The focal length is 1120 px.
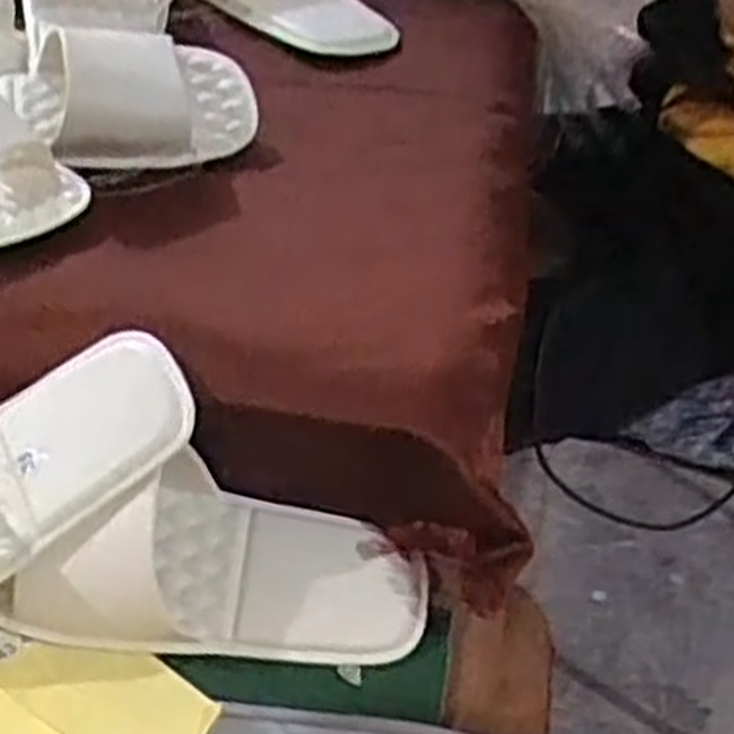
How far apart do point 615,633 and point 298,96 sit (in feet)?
3.001

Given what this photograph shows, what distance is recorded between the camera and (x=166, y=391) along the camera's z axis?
1.699 feet

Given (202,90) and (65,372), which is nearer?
(65,372)

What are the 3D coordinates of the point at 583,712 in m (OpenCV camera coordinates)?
(0.254, 0.408, 1.318)

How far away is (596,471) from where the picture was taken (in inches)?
62.83

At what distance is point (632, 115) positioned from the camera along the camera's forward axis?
107.8 centimetres

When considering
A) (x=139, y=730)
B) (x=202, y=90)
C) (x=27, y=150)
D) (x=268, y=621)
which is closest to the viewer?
(x=139, y=730)

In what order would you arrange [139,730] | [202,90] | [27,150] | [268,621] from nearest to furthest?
[139,730]
[268,621]
[27,150]
[202,90]

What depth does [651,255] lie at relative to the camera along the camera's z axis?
103.2cm

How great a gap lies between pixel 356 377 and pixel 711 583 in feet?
3.538

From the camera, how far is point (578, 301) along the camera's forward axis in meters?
1.053

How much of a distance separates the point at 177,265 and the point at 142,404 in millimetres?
104

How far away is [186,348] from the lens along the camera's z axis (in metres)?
0.550

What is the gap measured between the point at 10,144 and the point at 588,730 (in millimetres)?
989

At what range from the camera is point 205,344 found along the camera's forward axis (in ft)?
1.827

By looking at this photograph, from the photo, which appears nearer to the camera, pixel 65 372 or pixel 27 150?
pixel 65 372

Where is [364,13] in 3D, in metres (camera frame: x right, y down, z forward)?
(-0.004, -0.260, 0.864)

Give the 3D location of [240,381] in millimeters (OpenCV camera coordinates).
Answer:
(-62, 8, 548)

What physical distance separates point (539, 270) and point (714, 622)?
63.7 centimetres

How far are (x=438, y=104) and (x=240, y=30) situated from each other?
160 millimetres

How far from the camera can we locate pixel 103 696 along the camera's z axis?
1.641ft

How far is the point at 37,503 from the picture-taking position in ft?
1.652

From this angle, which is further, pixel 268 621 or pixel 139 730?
pixel 268 621
